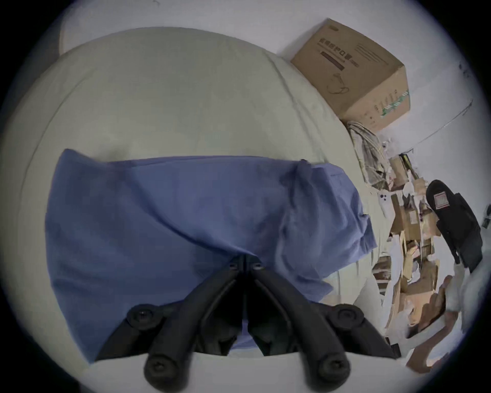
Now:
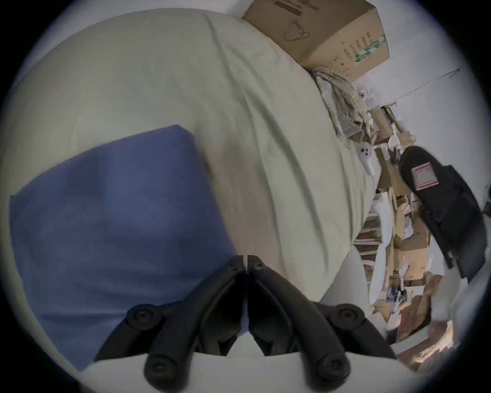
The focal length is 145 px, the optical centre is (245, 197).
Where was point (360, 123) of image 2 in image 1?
[382, 173]
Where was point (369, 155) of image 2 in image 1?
[386, 200]
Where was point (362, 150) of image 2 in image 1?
[381, 195]
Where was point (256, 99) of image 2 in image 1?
[321, 151]
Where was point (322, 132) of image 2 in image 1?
[355, 180]
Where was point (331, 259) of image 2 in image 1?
[359, 275]
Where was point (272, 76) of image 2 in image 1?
[325, 131]
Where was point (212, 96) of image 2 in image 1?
[299, 144]
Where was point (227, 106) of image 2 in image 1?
[308, 154]
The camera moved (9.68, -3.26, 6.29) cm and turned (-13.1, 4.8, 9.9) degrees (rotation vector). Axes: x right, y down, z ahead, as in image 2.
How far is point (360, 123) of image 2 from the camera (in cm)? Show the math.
Match in image 1: (382, 173)
Lens distortion: too large to triangulate
Estimated depth: about 41.9 cm
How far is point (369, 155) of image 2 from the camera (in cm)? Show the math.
Match in image 1: (386, 200)
Lens distortion: too large to triangulate
Estimated depth: about 37.7 cm
